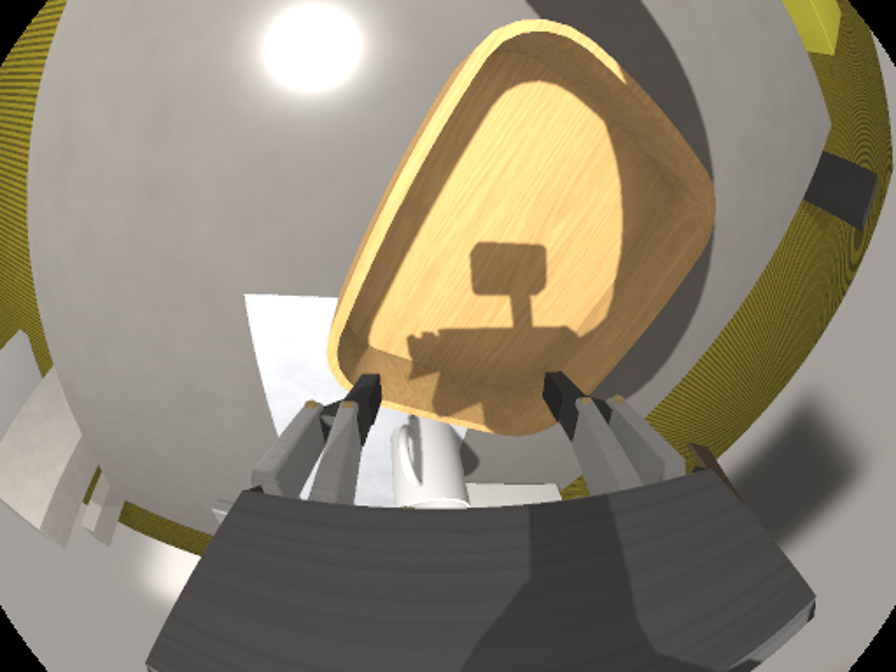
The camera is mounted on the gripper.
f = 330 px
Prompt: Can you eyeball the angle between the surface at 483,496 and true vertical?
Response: 0°.

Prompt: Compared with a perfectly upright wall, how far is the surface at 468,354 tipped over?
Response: 90°.

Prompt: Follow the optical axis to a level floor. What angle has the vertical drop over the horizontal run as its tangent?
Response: 53°.

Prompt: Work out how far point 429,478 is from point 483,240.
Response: 22.3 centimetres.

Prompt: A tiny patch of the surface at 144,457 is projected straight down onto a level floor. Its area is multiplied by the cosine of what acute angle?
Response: 0°.

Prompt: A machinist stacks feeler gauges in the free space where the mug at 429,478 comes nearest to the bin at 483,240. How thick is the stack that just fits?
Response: 4.7 centimetres.

